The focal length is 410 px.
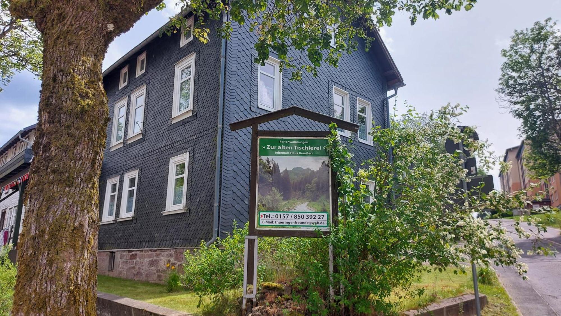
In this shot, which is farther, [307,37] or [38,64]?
[38,64]

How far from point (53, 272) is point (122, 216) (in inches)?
469

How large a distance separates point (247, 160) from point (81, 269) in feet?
25.2

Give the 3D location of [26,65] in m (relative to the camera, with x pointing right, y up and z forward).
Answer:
(-10.95, 3.99, 17.80)

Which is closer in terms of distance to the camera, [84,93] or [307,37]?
[84,93]

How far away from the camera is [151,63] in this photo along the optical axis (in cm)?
1569

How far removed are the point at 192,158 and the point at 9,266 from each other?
6337 millimetres

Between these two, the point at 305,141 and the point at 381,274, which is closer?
the point at 381,274

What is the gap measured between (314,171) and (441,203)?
5.79ft

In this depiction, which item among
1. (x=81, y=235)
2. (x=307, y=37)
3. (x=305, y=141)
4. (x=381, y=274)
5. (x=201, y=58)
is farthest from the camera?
(x=201, y=58)

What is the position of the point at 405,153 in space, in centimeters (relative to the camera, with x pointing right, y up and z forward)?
(174, 7, 577)

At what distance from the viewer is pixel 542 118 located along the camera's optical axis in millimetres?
28922

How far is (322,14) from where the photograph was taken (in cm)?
757

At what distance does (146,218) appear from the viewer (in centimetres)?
1374

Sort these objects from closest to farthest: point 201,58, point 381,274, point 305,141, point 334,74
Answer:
point 381,274
point 305,141
point 201,58
point 334,74

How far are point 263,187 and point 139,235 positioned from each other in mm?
9249

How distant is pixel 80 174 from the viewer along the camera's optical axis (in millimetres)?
4215

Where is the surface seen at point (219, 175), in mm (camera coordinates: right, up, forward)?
(-1620, -467, 10906)

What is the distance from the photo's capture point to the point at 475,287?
5660 millimetres

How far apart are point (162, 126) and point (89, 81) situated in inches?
386

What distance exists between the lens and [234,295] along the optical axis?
6.04 m

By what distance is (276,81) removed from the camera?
13.0 metres

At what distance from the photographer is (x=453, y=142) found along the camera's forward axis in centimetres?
621
